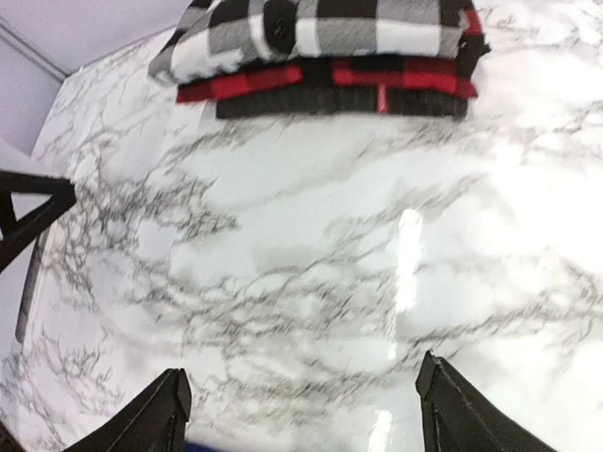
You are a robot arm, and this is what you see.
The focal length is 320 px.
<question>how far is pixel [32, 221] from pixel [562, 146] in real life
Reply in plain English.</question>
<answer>~38.0 cm</answer>
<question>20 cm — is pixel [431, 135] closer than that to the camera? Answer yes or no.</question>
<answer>no</answer>
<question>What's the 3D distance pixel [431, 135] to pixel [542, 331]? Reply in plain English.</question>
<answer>17.1 cm</answer>
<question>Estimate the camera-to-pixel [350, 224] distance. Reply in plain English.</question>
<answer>It's 23.9 cm away.</answer>
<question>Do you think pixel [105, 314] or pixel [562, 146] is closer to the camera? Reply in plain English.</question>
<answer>Pixel [562, 146] is closest.</answer>
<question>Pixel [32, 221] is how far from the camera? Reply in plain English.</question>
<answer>Somewhere near 15.1 cm.</answer>
